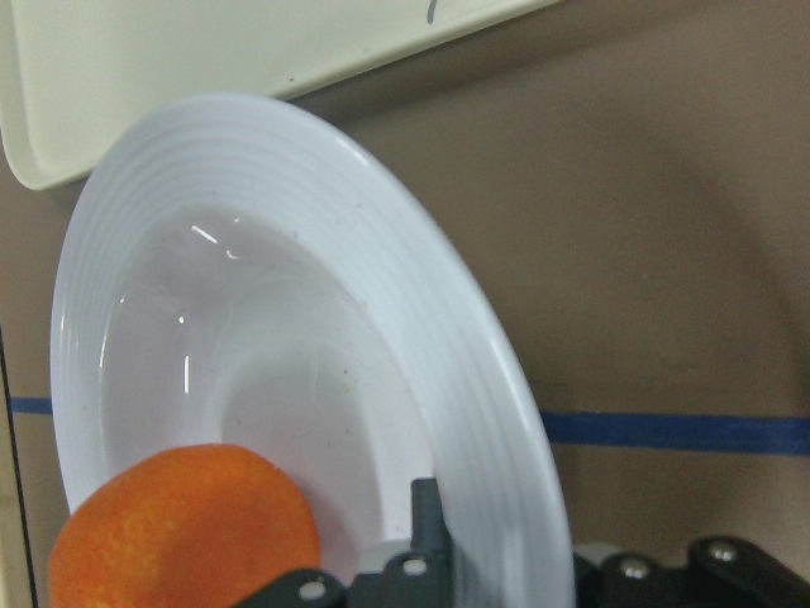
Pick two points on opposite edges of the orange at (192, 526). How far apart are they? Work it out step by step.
Physical span ≈ 6.9 cm
Endpoints: (65, 526), (314, 526)
Span in pixels = 314 - 65 = 249 px
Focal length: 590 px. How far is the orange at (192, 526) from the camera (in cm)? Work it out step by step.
Depth = focal length · physical span / span in pixels = 590 · 6.9 / 249 = 16.3 cm
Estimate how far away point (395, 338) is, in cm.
13.3
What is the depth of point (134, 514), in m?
0.154
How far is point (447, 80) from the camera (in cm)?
19.2
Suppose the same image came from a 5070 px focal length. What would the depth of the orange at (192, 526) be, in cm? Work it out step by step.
Depth = focal length · physical span / span in pixels = 5070 · 6.9 / 249 = 140.5 cm
